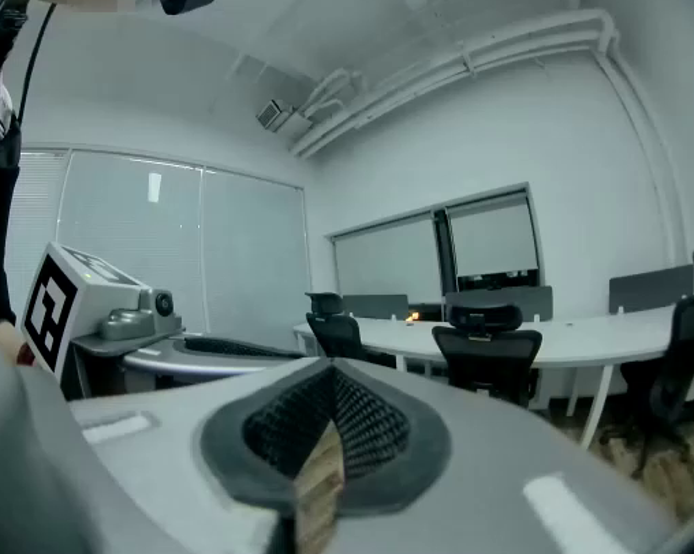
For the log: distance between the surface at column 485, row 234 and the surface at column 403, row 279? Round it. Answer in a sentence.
The surface at column 485, row 234 and the surface at column 403, row 279 sit about 0.9 meters from each other.

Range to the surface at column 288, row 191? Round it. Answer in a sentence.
The estimated depth of the surface at column 288, row 191 from the camera is 2.2 meters.

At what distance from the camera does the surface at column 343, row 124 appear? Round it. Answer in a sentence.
Looking through the camera, the surface at column 343, row 124 is about 1.8 meters away.

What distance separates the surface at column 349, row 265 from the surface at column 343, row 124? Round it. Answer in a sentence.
Going straight from the surface at column 349, row 265 to the surface at column 343, row 124 covers 1.6 meters.

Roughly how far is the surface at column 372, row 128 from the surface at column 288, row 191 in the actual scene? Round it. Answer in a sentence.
The surface at column 372, row 128 and the surface at column 288, row 191 sit about 1.2 meters from each other.

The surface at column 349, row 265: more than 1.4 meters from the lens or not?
yep

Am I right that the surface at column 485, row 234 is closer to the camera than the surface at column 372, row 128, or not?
yep

